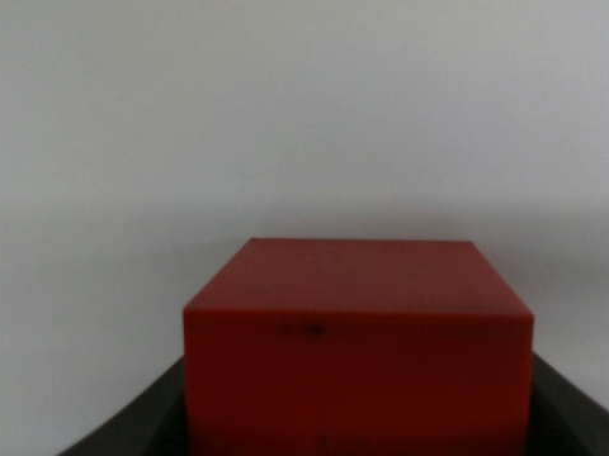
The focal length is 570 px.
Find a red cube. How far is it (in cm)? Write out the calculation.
Position in the image: (357, 337)
Endpoints: (185, 347), (530, 347)
Size in pixels = 530 − 185 = 345 px
True size ≈ 5.4 cm
Depth = focal length × true size / size in pixels = 570 × 5.4 / 345 = 8.9 cm
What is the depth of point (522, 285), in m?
0.131
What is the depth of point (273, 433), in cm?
9.1
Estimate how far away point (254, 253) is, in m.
0.120
